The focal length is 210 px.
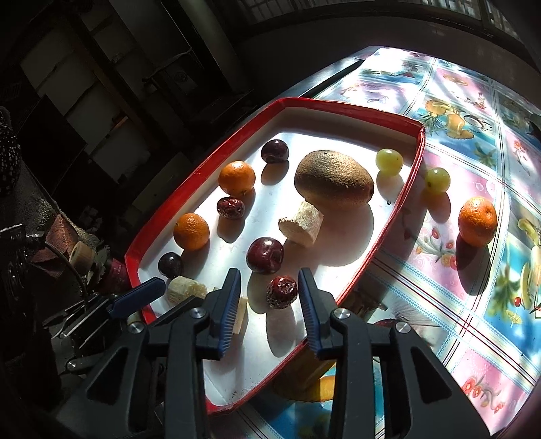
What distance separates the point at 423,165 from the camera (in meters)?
0.154

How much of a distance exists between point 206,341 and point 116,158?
200.5cm

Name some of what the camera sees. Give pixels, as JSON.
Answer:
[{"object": "tablecloth", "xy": [473, 304]}]

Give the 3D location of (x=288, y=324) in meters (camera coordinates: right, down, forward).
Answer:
(0.014, 0.069, 0.130)

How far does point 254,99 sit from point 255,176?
133.8cm

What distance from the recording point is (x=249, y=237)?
0.598 ft

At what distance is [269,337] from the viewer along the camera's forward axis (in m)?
0.129

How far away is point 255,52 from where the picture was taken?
1.311 m

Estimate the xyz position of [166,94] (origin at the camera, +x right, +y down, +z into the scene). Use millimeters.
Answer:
(-738, -935, 1166)

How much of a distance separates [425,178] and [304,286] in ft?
0.453

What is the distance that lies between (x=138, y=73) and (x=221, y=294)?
1.922 meters

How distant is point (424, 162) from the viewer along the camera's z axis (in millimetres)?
155

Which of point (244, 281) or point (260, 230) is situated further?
point (260, 230)

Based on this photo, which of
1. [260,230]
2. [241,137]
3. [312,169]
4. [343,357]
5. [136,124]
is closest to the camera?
[343,357]

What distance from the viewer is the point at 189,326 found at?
7.1 centimetres

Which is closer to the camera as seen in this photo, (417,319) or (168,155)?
(417,319)

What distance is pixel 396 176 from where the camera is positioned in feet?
0.517

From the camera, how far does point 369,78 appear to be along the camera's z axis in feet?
0.913
